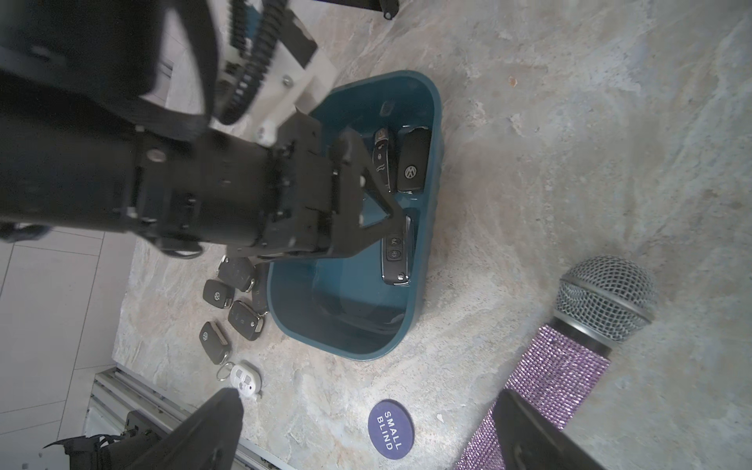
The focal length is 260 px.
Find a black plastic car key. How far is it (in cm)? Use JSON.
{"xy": [215, 345], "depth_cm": 40.4}
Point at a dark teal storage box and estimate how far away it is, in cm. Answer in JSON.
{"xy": [335, 307], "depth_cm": 31.3}
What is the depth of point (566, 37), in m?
0.239
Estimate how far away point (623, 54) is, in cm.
21.6
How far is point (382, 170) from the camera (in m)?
0.288
